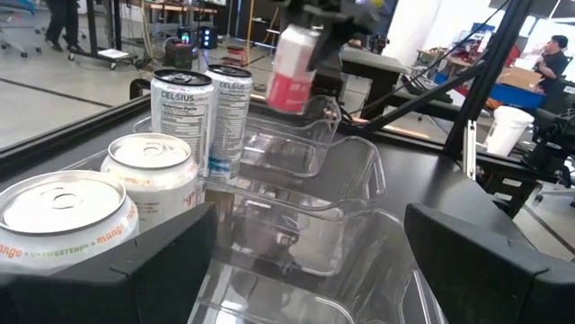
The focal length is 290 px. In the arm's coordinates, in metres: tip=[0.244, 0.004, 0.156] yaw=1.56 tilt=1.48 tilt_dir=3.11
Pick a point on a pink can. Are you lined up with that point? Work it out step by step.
Pink can: pixel (292, 77)
Where the gripper would land if it went straight down: below the image
Gap right in the image ≈ -0.007 m
Gap up in the image ≈ 0.340 m
Image right, in the arm's axes = (cos(yaw), sin(yaw)) = (cos(1.56), sin(1.56)) = (0.011, 1.000)
Image up, in the arm's axes = (-sin(yaw), cos(yaw)) = (-1.000, 0.011)
Move = gap right × image right + gap up × image up = -0.007 × (0.011, 1.000) + 0.340 × (-1.000, 0.011) = (-0.340, -0.003) m
Target = tip + move = (0.244, 0.004) + (-0.340, -0.003) = (-0.096, 0.001) m
Length of the move = √((-0.340)² + (-0.003)²) = 0.340 m
Lined up (within 0.02 m)? 0.340 ≥ 0.02, so no
